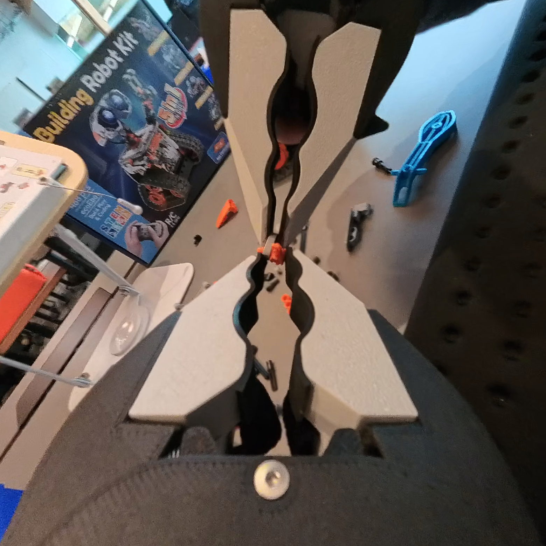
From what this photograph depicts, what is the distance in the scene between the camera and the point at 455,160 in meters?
0.226

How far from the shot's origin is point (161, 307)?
0.375 meters

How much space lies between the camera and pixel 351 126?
0.420 feet

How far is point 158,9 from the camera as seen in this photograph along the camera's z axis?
17.007 feet

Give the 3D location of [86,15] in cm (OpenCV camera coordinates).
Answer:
(-331.3, -454.6, 520.3)

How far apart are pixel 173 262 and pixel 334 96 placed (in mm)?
364

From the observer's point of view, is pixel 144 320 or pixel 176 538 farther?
pixel 144 320

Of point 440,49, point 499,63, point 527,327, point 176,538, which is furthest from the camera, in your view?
point 440,49

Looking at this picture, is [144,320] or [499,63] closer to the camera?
[499,63]

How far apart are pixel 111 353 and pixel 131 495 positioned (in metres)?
0.383

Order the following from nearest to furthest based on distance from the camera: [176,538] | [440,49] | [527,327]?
1. [176,538]
2. [527,327]
3. [440,49]

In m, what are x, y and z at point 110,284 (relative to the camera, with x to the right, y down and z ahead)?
(-0.321, 0.025, 0.558)

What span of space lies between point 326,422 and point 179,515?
0.037 meters

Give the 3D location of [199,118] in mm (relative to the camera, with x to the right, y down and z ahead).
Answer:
(-126, -260, 491)

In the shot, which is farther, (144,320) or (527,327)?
(144,320)

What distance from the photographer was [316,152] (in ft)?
0.431

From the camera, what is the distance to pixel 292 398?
0.077m

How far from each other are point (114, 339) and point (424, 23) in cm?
45.4

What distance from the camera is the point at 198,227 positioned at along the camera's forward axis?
452 millimetres

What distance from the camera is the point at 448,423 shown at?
60 mm

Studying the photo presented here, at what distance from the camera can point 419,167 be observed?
9.08 inches

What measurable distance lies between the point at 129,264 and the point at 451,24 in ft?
1.952

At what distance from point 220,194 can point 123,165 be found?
148mm
